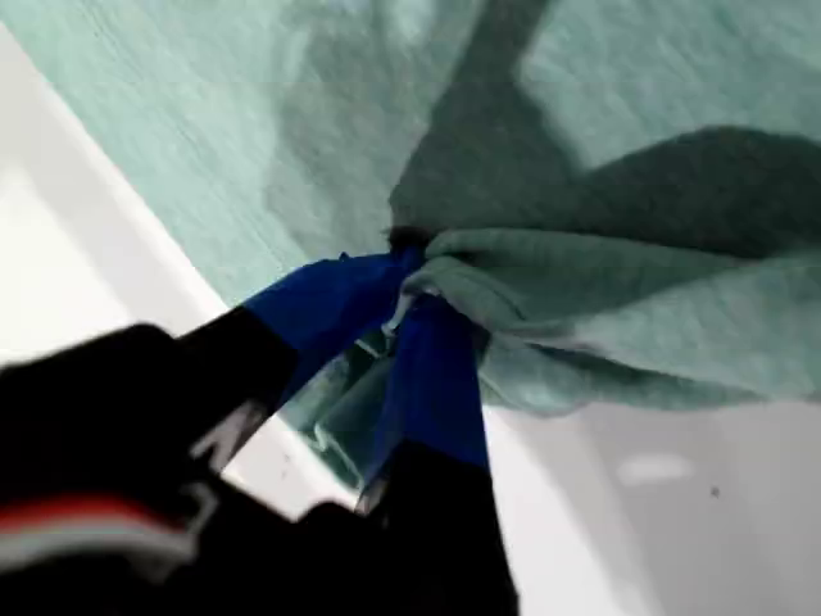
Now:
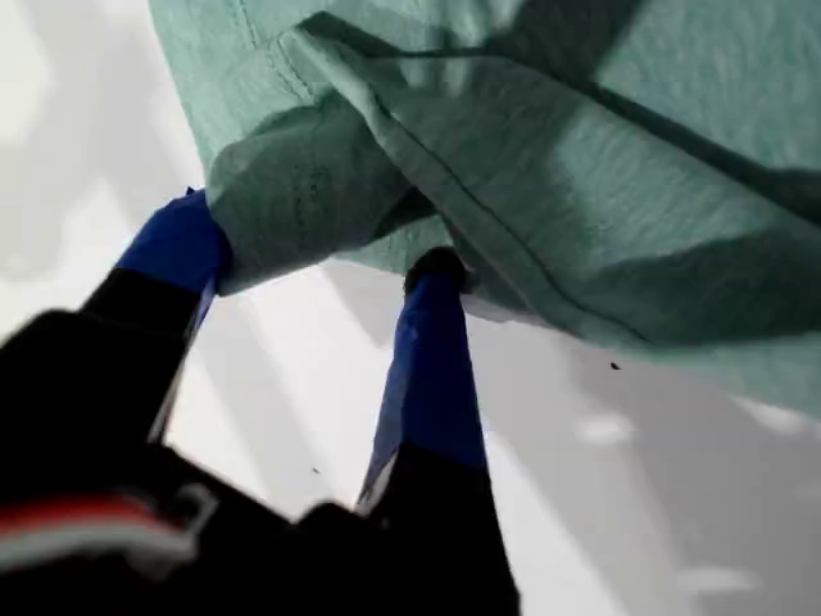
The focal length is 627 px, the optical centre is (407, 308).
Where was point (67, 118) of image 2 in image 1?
out of view
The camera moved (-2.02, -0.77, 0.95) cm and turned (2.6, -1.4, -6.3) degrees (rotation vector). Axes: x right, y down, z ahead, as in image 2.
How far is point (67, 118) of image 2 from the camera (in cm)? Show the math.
Match in image 1: out of view, so can't triangulate
Depth by eye ≈ 20.9 cm
